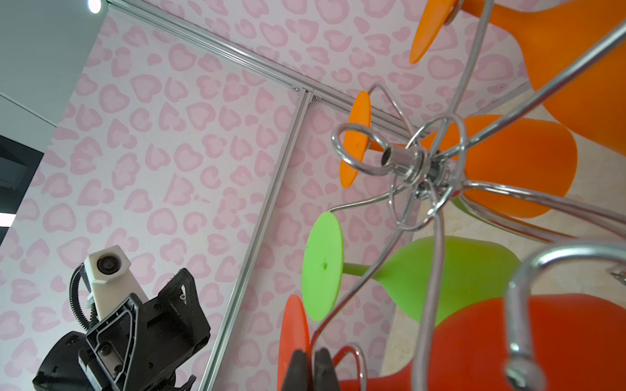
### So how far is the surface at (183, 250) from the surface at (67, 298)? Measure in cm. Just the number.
27.2

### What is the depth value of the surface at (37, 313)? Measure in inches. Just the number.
24.5

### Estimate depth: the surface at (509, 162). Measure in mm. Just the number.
216

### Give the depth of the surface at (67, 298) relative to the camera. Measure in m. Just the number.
0.639

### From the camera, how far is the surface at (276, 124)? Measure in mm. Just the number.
796

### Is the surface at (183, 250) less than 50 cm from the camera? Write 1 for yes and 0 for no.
0

